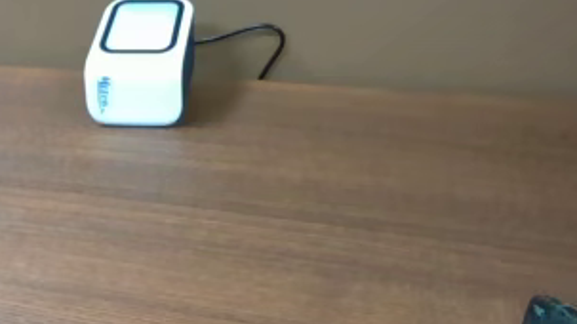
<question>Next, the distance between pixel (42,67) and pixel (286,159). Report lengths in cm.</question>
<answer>35.7 cm</answer>
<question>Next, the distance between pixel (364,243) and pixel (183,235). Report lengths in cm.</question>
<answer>12.1 cm</answer>
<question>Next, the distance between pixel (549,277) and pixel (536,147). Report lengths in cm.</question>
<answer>16.5 cm</answer>
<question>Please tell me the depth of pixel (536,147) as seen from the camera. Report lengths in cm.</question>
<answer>53.3 cm</answer>
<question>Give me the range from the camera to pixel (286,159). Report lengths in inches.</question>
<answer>20.2 in</answer>
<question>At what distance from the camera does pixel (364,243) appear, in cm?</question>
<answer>42.2 cm</answer>
